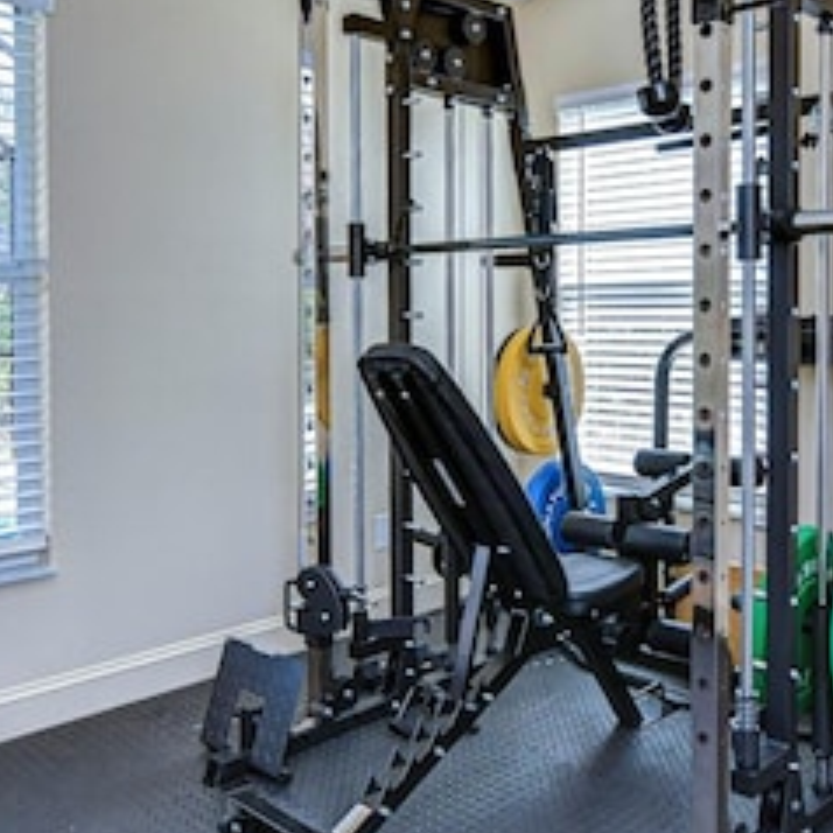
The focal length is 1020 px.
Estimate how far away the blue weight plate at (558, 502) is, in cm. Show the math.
Endpoints: (598, 473), (546, 535)
Actual size ~ 26.2 cm
Size in the image = sqrt((598 - 546)**2 + (535 - 473)**2) = 81 px
Distance = focal length * actual size / size in the image = 1020 * 26.2 / 81 = 329.9 cm
